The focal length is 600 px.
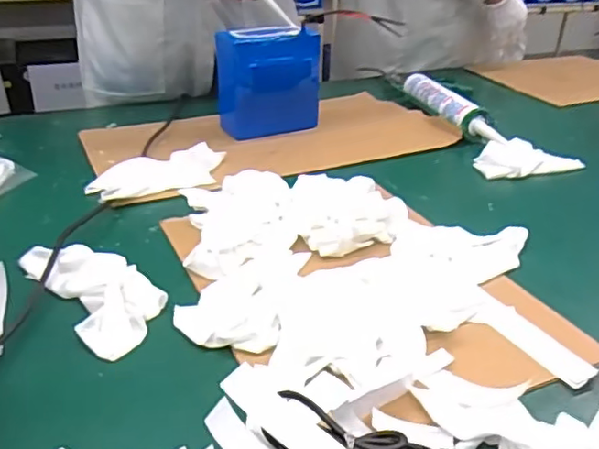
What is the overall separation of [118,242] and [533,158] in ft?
1.734

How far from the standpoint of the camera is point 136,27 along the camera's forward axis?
944 millimetres

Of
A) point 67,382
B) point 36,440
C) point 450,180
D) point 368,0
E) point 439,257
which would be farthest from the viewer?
point 368,0

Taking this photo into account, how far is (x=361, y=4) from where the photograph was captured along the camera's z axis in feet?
3.855

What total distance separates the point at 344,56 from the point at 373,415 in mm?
997

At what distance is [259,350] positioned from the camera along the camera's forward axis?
1.513ft

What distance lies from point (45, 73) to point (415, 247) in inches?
89.70

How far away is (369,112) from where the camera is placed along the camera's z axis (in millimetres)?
950

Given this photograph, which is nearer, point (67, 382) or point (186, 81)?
point (67, 382)

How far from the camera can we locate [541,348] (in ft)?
1.538

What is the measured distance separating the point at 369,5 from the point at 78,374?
0.938 metres

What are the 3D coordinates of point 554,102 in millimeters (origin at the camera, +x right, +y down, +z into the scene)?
(441, -211, 1038)

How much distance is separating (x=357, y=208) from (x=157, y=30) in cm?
51.6

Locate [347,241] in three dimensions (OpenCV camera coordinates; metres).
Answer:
(0.047, 0.017, 0.590)

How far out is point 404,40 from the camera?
45.93 inches

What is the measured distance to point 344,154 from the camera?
82.8 cm

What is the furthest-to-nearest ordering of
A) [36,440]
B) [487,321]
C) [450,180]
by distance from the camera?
[450,180] > [487,321] > [36,440]

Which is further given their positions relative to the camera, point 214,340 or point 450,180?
point 450,180

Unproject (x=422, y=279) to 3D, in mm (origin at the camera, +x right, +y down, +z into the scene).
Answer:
(110, 50, 537)

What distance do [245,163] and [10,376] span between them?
16.64 inches

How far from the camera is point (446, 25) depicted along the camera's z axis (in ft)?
3.794

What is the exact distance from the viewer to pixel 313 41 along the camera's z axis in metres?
0.850
